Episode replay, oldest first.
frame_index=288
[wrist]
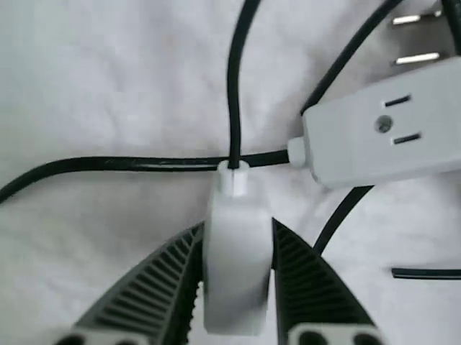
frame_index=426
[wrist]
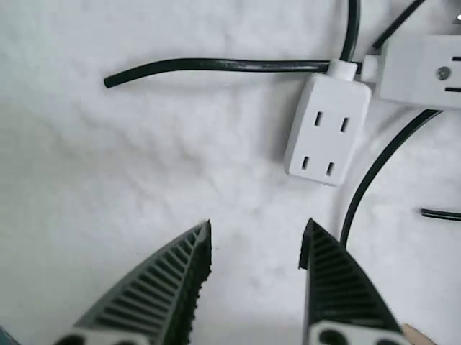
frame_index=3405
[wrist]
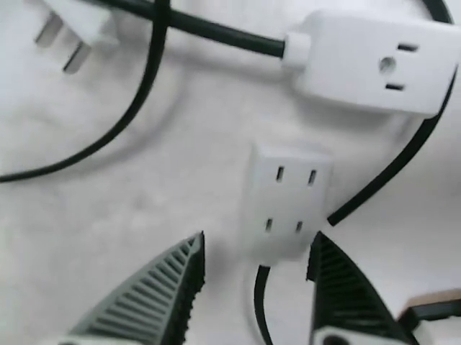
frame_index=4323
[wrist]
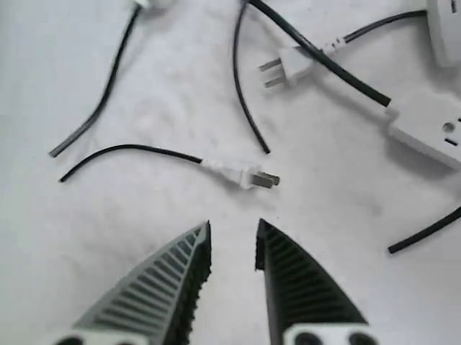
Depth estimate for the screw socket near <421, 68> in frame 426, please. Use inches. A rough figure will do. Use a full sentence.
The screw socket near <421, 68> in frame 426 lies at roughly 6 inches from the camera.
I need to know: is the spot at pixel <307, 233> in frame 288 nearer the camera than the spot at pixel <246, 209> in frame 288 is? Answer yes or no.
no
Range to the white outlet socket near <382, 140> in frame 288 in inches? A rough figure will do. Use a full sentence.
The z-distance from the camera to the white outlet socket near <382, 140> in frame 288 is 4 inches.
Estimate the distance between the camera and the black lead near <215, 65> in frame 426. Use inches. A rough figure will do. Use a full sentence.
Measured from the camera, the black lead near <215, 65> in frame 426 is 6 inches away.
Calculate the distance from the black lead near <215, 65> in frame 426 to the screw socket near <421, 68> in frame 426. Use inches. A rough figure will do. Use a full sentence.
The screw socket near <421, 68> in frame 426 lies at a distance from the black lead near <215, 65> in frame 426 of about 4 inches.
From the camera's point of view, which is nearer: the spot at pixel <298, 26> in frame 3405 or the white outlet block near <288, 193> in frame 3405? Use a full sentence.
In the depth comparison of the spot at pixel <298, 26> in frame 3405 and the white outlet block near <288, 193> in frame 3405, the closer one is the spot at pixel <298, 26> in frame 3405.
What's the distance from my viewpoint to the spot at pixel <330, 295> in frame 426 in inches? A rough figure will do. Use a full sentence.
Measured from the camera, the spot at pixel <330, 295> in frame 426 is 3 inches away.
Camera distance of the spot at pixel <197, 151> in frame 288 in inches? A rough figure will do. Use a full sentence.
Looking through the camera, the spot at pixel <197, 151> in frame 288 is about 5 inches away.
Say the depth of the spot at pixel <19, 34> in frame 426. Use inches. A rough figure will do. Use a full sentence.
The range from the camera to the spot at pixel <19, 34> in frame 426 is 6 inches.
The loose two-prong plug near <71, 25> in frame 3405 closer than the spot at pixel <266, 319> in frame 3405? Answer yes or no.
yes
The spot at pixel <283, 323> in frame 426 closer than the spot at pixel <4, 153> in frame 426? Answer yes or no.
no
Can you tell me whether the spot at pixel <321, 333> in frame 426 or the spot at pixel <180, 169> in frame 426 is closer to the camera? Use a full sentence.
Comparing the spot at pixel <321, 333> in frame 426 with the spot at pixel <180, 169> in frame 426, the nearer to the camera is the spot at pixel <321, 333> in frame 426.
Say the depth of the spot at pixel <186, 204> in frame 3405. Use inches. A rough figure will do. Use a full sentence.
The spot at pixel <186, 204> in frame 3405 lies at roughly 6 inches from the camera.
